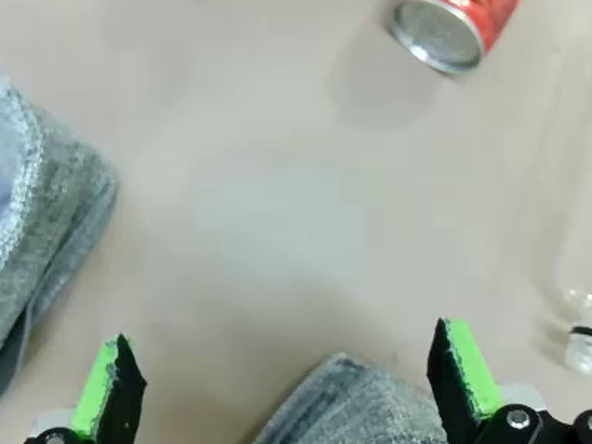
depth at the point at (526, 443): 93 millimeters
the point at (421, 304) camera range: 264 millimeters
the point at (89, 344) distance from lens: 232 millimeters
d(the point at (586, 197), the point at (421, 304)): 126 millimeters
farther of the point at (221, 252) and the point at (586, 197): the point at (586, 197)
